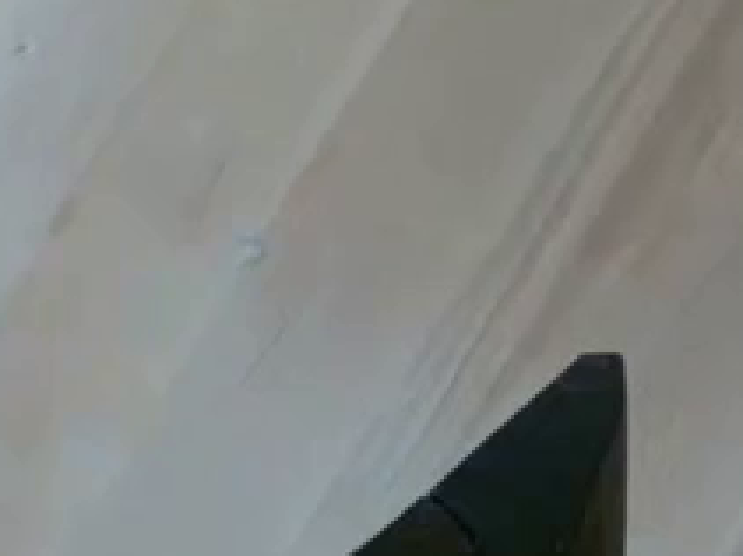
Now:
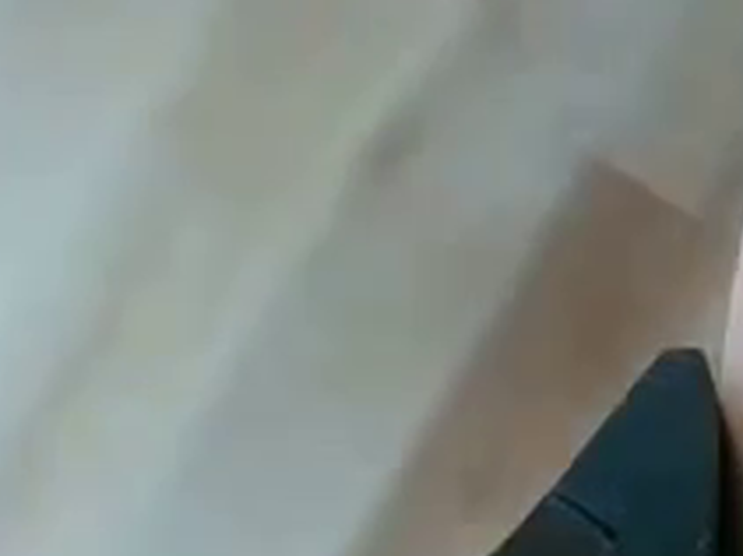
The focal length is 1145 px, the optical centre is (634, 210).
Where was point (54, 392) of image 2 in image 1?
[718, 36]
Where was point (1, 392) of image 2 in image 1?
[674, 34]
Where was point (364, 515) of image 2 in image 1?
out of view
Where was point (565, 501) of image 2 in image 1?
on the gripper
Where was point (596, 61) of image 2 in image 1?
out of view
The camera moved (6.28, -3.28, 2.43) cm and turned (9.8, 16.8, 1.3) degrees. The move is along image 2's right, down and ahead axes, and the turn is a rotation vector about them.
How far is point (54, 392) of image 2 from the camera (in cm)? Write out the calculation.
Match in image 1: (718, 36)
Lens distortion: small
With the camera's turn undone = (718, 36) rotated by (-9.8, -16.8, -1.3) degrees = (376, 235)
Parallax in x = 376 - 54 = 322 px
Pixels from centre = 376 - 634 = -258 px
Depth = (focal length * move right - pixels from centre * move ahead) / parallax = (1145 * 6.28 - (-258) * 2.43) / 322 = (7190.6 - (-626.94)) / 322 = 7817.54 / 322 = 24.3 cm
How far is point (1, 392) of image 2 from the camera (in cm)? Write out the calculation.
Match in image 1: (674, 34)
Lens distortion: small
With the camera's turn undone = (674, 34) rotated by (-9.8, -16.8, -1.3) degrees = (330, 233)
Parallax in x = 330 - 1 = 329 px
Pixels from centre = 330 - 634 = -304 px
Depth = (focal length * move right - pixels from centre * move ahead) / parallax = (1145 * 6.28 - (-304) * 2.43) / 329 = (7190.6 - (-738.72)) / 329 = 7929.32 / 329 = 24.1 cm
